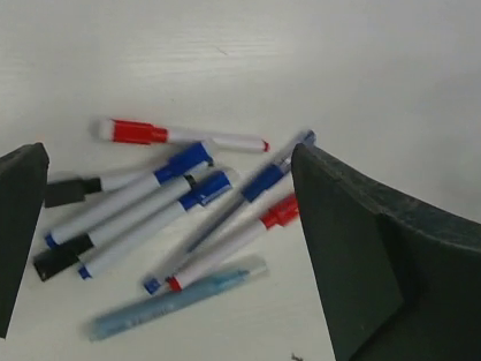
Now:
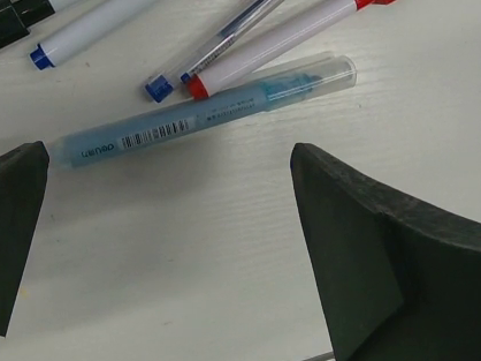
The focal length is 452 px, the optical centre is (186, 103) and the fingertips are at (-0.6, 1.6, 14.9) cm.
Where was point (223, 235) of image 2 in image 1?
out of view
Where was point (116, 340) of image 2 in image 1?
out of view
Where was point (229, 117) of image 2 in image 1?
[194, 300]
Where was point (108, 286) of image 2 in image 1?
out of view
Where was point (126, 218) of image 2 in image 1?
out of view
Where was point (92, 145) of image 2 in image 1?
[112, 325]
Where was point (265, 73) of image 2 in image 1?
[215, 270]
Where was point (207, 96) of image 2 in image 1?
[181, 289]
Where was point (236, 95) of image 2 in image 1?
[198, 287]
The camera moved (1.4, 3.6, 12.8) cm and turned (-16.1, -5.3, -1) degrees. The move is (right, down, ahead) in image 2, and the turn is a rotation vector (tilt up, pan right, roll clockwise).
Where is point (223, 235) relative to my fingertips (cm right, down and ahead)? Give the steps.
Same point in image 1: out of view, so can't triangulate
Depth ≈ 19.0 cm
Right of the camera = (x - centre x) × depth / focal length = (223 - 186) × 19.0 / 452 = 1.6 cm
Down from the camera = (y - centre y) × depth / focal length = (235 - 103) × 19.0 / 452 = 5.5 cm
From the fingertips = (right, down, depth) - fingertips = (1.6, 5.5, 19.0) - (-0.6, 1.6, 14.9) = (2.2, 3.9, 4.1) cm
Between the fingers? no
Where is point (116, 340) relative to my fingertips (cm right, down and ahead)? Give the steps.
Same point in image 1: out of view, so can't triangulate
Depth ≈ 19.0 cm
Right of the camera = (x - centre x) × depth / focal length = (116 - 186) × 19.0 / 452 = -2.9 cm
Down from the camera = (y - centre y) × depth / focal length = (340 - 103) × 19.0 / 452 = 10.0 cm
From the fingertips = (right, down, depth) - fingertips = (-2.9, 10.0, 19.0) - (-0.6, 1.6, 14.9) = (-2.3, 8.4, 4.1) cm
Between the fingers? no
